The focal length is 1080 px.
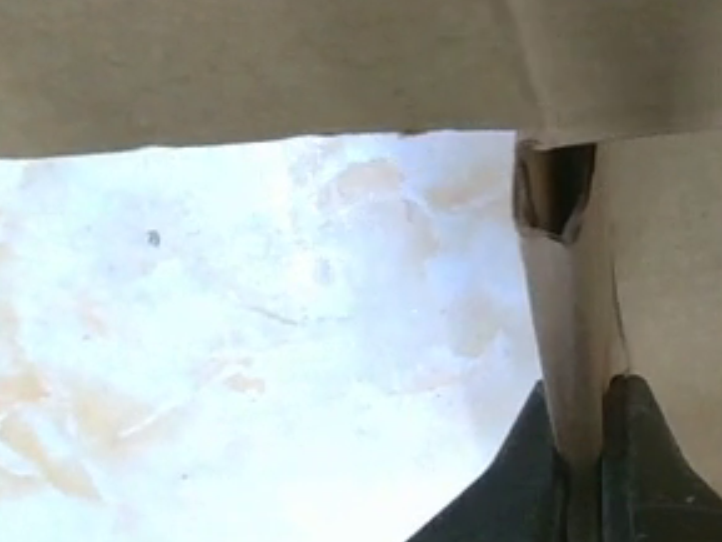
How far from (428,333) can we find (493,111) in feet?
0.249

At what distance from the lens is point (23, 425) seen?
0.212 m

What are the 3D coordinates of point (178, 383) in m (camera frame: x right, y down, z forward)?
(-0.030, 0.019, 0.197)

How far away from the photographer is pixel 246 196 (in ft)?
0.572

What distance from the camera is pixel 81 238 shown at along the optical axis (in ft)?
0.612

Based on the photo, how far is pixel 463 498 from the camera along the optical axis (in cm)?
10.2

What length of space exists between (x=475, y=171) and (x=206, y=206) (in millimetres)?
44

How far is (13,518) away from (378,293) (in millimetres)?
94

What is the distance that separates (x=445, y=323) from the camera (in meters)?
0.177

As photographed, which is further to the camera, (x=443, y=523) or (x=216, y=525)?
(x=216, y=525)

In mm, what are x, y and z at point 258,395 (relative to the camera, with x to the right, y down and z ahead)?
(-16, 21, 195)

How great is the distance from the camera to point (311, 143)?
168 mm

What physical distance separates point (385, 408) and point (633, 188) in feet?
0.202

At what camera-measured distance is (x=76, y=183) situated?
181 mm

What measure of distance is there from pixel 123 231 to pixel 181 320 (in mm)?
18

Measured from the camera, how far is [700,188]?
14.9 centimetres

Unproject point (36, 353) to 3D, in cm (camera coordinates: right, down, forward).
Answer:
(-5.4, 1.4, 20.2)

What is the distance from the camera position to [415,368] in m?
0.183

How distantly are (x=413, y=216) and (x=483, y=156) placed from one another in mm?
15
